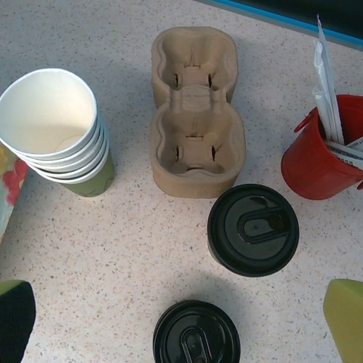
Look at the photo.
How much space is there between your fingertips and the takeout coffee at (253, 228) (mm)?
197 mm
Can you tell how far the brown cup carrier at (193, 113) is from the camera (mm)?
345 mm
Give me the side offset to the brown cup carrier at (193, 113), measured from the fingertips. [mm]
21 mm right
